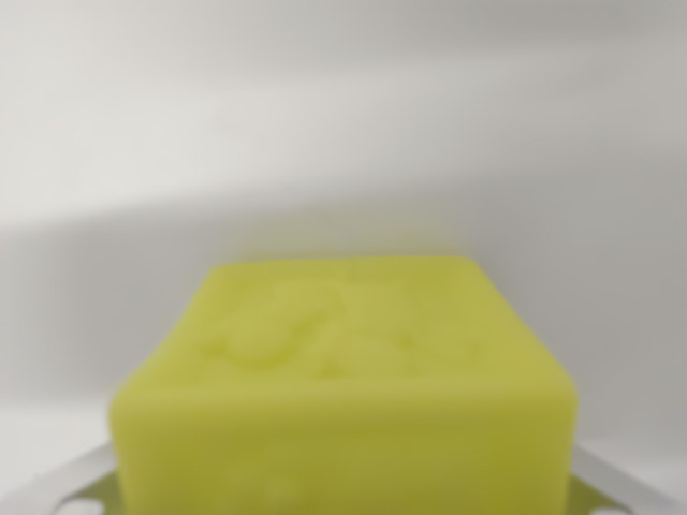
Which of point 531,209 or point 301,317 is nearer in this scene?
point 301,317

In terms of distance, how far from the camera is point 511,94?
3.89 inches

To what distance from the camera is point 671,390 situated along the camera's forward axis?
113mm

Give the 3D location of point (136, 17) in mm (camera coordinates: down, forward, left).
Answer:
(-43, 97, 38)

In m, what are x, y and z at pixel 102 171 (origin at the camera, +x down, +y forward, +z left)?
(-0.017, 0.104, 0.047)

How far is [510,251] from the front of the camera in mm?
106

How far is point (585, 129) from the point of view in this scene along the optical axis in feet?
0.328

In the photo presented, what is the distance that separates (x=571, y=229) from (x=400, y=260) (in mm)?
33

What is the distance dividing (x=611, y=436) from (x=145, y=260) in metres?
0.103

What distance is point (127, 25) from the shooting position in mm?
97

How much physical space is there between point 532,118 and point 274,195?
0.164 feet

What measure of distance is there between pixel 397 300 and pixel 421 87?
40 millimetres

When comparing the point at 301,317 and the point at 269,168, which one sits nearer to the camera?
the point at 301,317

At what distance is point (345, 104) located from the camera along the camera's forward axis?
0.100 m

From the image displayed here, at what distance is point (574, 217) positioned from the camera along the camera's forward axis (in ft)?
0.342

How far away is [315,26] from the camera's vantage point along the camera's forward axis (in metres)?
0.096

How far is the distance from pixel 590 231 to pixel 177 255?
81 millimetres

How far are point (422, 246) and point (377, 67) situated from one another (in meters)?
0.035

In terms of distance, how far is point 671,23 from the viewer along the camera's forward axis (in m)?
0.095

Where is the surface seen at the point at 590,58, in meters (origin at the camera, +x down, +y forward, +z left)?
(-0.036, 0.097, -0.042)
